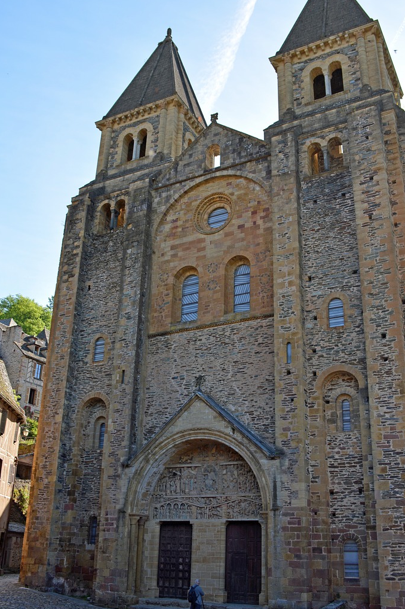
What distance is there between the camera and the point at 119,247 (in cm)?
2426

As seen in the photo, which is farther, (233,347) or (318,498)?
(233,347)

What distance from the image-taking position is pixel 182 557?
727 inches

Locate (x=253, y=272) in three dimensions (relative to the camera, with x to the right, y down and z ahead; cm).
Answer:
(178, -112, 2072)

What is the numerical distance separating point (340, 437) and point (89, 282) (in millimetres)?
12279

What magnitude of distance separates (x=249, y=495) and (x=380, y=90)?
14251 millimetres

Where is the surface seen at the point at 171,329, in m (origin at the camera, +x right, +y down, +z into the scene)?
(-1.13, 0.89, 21.53)

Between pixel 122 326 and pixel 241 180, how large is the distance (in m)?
7.07

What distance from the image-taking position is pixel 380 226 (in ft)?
59.7

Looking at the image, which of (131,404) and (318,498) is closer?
(318,498)

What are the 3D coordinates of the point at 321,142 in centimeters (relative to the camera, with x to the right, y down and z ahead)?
(421, -573, 2110)

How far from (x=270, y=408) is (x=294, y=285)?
3948 mm

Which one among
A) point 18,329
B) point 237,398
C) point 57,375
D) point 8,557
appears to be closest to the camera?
point 237,398

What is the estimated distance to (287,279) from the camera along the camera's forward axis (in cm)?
1903

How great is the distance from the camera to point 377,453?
51.4 feet

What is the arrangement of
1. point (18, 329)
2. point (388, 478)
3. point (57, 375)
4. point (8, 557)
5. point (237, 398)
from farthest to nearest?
point (18, 329)
point (8, 557)
point (57, 375)
point (237, 398)
point (388, 478)

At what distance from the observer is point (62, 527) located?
20.5 meters

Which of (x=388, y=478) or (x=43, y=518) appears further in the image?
(x=43, y=518)

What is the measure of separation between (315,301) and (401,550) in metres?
7.55

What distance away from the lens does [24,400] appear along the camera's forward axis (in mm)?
42756

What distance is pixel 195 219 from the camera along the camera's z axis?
23068mm

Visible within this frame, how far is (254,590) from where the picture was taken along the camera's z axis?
55.7 feet

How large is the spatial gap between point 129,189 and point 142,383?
8597 mm
